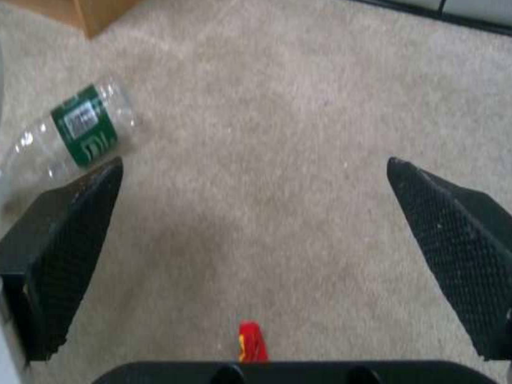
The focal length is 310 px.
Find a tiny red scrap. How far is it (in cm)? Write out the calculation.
Location: (250, 339)
Edges: (238, 342), (265, 342)
Size in pixels = 265 - 238 = 27 px
Physical size: about 2.2 cm
Depth = focal length * physical size / size in pixels = 310 * 2.2 / 27 = 25.3 cm
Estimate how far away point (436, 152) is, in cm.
35.3
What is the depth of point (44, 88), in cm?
45.3
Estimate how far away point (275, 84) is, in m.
0.440
